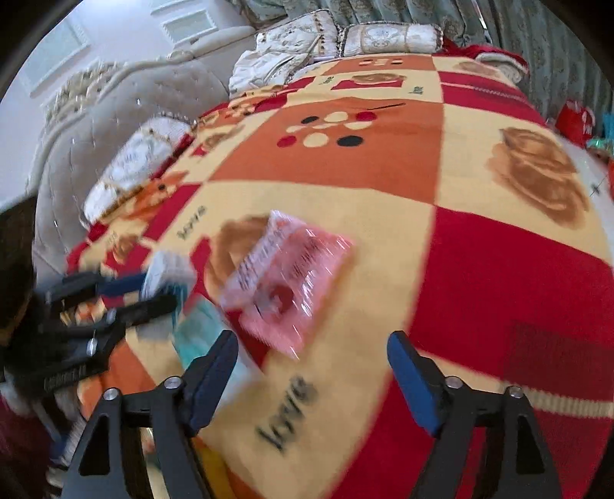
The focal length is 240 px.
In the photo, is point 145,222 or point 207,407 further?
point 145,222

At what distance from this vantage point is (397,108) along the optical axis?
11.23 inches

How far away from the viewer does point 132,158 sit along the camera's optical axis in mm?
703

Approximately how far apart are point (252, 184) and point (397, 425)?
293 millimetres

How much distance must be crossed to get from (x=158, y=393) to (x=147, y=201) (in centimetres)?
79.9

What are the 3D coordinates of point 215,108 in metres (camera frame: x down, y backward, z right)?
(-0.861, -0.950, -0.491)

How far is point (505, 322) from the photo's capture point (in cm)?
11.5

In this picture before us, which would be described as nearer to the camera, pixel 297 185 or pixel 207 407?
pixel 207 407

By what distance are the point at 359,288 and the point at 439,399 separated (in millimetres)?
107

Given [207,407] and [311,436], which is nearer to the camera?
[207,407]

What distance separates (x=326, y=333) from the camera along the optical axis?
15.6cm

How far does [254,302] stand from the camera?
0.508ft

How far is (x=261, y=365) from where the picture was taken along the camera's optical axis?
6.28 inches

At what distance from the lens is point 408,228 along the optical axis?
0.176 metres

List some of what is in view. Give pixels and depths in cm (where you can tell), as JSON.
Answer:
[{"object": "padded headboard", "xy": [127, 107]}, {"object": "box", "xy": [168, 272], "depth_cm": 13.8}]

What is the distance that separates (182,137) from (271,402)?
1.081 m

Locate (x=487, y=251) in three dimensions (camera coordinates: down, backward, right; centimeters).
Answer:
(-1.7, -14.3, 13.7)

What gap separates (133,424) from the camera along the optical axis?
5.7 cm
